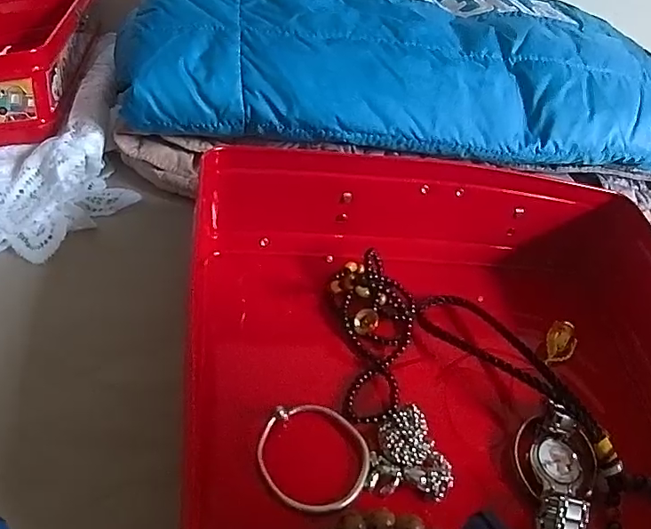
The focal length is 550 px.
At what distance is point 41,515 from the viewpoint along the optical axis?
171 mm

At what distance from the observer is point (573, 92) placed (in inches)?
13.03

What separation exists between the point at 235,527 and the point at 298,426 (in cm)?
5.3

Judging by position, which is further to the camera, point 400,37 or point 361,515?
point 400,37

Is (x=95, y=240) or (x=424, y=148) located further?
(x=424, y=148)

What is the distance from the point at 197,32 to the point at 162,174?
0.09 meters

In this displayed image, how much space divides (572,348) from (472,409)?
0.08 meters

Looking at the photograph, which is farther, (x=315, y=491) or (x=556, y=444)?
(x=556, y=444)

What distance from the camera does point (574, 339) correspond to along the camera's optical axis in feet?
0.94

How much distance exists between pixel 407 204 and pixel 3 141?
0.873 ft

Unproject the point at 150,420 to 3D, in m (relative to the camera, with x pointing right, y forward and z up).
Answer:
(-0.073, 0.213, -0.064)

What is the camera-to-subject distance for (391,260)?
0.31 m

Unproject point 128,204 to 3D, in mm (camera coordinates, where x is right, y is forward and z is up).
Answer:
(-118, 318, 40)

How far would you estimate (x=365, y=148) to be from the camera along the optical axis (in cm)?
32.4

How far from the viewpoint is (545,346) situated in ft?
0.94

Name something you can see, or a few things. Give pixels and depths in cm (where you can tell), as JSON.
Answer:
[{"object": "folded blue quilted jacket", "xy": [411, 52], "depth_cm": 31.7}, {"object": "wristwatch", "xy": [553, 474], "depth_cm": 21.8}, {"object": "silver bangle", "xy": [311, 458]}, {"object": "red lid-like tray", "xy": [234, 354], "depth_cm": 24.6}]

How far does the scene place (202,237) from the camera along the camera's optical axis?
21.3cm

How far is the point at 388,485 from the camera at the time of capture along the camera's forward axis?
0.21 metres
